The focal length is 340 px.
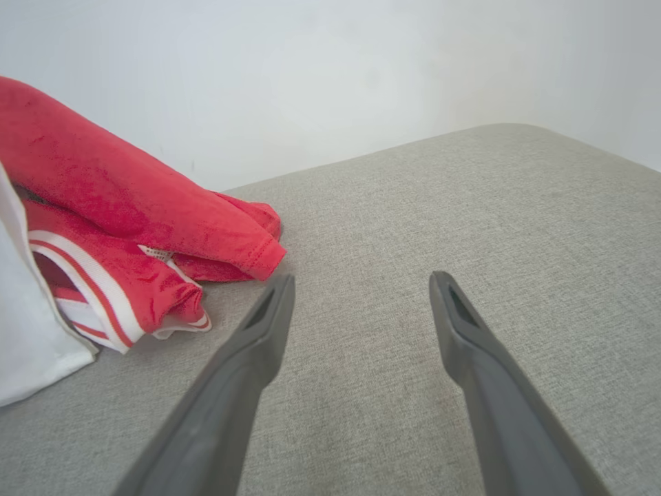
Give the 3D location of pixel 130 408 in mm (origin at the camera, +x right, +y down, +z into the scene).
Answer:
(-103, 84, 179)

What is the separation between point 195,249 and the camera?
8.58 inches

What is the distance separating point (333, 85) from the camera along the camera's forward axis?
54.6 cm

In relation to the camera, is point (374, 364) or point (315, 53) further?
point (315, 53)

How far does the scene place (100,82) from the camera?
51.9cm

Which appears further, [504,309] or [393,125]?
[393,125]

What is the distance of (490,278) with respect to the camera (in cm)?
19.1

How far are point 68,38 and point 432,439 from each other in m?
0.638

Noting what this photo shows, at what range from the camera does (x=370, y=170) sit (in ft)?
1.214

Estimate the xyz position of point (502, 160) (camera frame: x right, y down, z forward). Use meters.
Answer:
(0.171, -0.087, 0.321)

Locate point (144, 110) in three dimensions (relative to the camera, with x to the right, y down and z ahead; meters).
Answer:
(-0.271, -0.201, 0.541)

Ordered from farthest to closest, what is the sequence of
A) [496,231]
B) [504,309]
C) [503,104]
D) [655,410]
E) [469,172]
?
[503,104] > [469,172] > [496,231] > [504,309] > [655,410]

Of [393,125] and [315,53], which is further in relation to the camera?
[393,125]

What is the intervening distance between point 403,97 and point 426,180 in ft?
1.019

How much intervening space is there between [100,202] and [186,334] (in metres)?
0.090

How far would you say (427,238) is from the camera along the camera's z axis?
0.236 meters

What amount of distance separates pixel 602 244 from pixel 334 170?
0.280 metres

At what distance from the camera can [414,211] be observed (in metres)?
0.270

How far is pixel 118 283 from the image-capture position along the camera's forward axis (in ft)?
0.630

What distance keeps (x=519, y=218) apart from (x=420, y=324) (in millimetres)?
124

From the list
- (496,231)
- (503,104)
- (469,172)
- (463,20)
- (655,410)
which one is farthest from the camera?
(503,104)

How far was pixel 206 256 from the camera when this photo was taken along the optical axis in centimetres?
22.0

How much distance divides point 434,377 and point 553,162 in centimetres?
26.0
